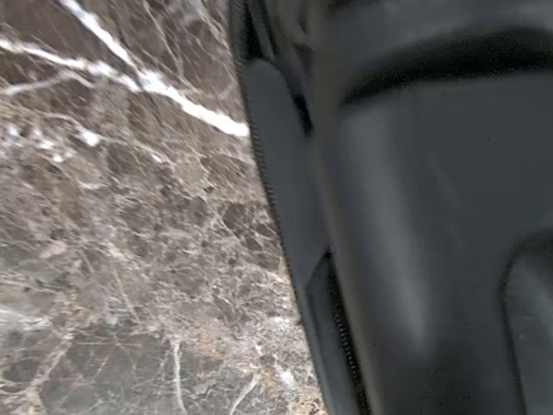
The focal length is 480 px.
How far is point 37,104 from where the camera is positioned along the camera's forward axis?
0.29 m

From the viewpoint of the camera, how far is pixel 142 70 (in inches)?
11.49

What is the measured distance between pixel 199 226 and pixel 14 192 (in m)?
0.09

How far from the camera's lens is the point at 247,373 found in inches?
10.49

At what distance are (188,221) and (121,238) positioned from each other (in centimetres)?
3.3

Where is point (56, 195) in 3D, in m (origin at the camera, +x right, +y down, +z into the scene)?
(-0.102, -0.003, 0.286)

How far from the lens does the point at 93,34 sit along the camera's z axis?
0.970ft

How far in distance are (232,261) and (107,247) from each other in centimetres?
6.0

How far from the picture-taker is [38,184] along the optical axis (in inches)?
11.29

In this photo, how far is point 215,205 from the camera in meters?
0.28

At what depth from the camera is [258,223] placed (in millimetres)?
277

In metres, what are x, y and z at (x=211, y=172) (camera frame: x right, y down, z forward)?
(-0.030, -0.016, 0.282)

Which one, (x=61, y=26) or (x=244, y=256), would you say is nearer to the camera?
(x=244, y=256)

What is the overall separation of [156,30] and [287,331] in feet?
0.53

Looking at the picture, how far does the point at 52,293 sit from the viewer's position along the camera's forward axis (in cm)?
27.9

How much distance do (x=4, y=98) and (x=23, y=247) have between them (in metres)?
0.07

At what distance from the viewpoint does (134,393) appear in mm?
269

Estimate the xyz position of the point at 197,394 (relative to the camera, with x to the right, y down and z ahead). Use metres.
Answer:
(-0.039, 0.092, 0.267)

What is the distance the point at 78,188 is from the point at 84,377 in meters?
0.09
